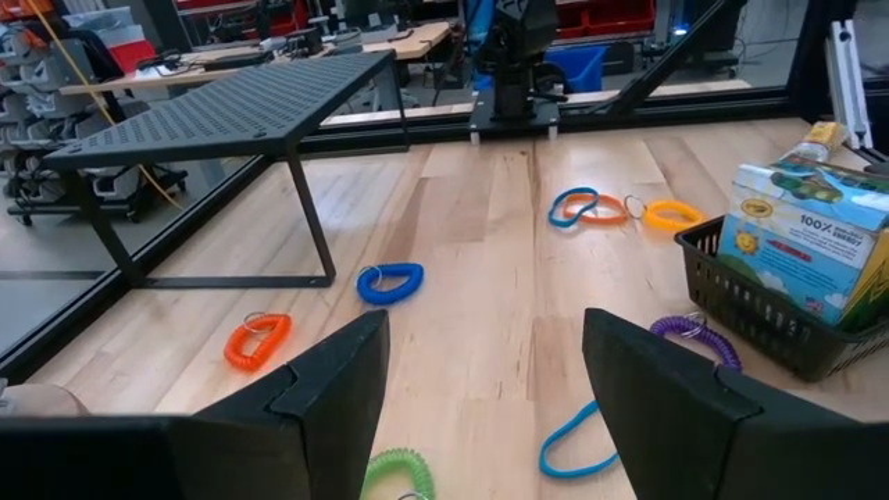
Q: To put the black tray seen at column 816, row 349 at the image centre by turning the camera, should the camera turn left or right?
A: Right
Q: To centre the box seen at column 803, row 240 in the shot, which way should the camera pan, right or left?
A: Right
